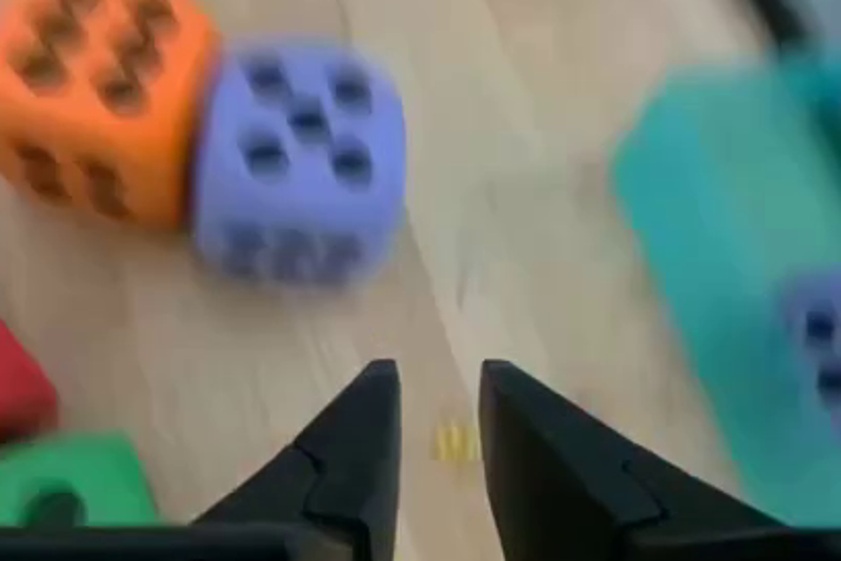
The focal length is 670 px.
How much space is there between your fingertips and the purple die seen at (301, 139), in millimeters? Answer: approx 161 mm
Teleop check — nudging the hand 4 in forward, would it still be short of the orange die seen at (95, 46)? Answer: yes
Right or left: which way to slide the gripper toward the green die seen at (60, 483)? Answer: It's left for the green die seen at (60, 483).
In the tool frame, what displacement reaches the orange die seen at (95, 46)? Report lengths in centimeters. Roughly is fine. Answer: It's 11 cm left, 5 cm up and 16 cm forward.
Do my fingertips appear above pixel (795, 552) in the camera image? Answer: Yes.
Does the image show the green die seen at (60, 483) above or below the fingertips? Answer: The green die seen at (60, 483) appears below the fingertips in the image.
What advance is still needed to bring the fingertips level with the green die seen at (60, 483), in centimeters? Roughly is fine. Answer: I'd say 6 cm.
